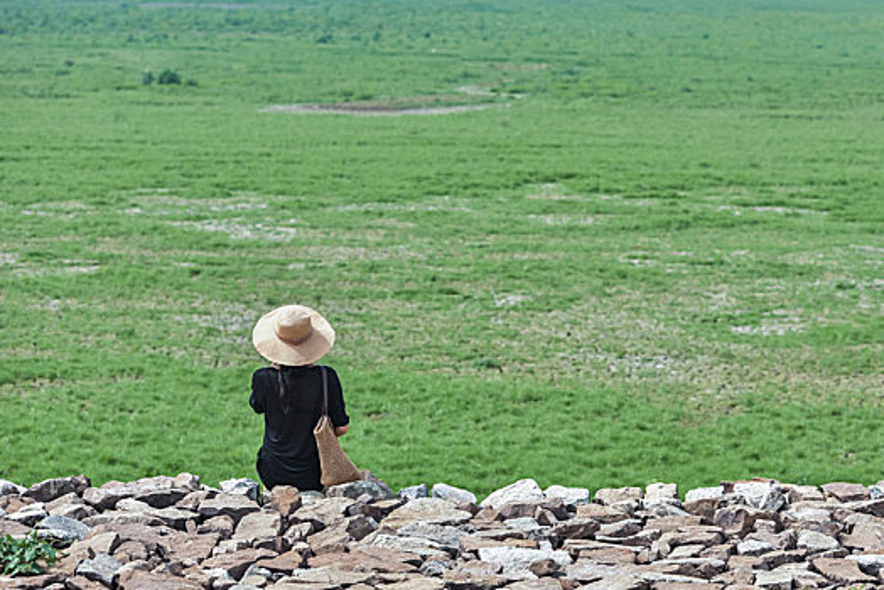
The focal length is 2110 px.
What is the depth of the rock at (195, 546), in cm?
1131.4
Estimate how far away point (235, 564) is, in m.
10.899
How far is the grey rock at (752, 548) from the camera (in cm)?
1166.7
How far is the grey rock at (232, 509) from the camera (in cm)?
1228.3
